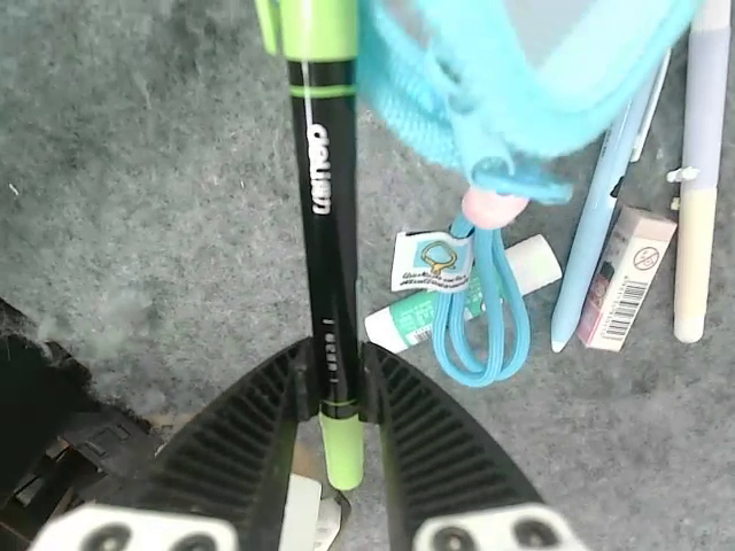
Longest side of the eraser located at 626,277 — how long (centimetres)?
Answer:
~6.0 centimetres
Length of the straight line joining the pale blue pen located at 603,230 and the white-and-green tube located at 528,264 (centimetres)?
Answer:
~3.3 centimetres
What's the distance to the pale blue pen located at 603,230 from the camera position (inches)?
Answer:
~8.0 inches
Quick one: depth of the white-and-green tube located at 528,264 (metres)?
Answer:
~0.202 metres
